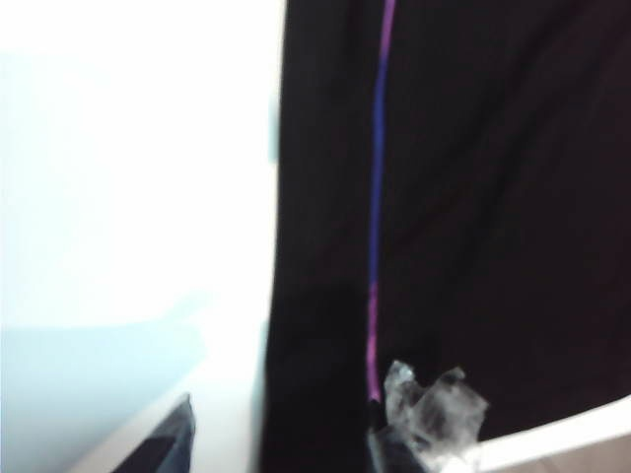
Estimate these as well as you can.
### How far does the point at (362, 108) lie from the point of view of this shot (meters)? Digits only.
0.151

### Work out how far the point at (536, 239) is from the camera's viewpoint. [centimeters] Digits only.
20.5

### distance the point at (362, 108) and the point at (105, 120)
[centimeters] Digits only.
7.9

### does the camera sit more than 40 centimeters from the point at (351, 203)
No.

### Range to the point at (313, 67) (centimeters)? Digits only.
14.0

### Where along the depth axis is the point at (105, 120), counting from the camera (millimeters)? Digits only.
116

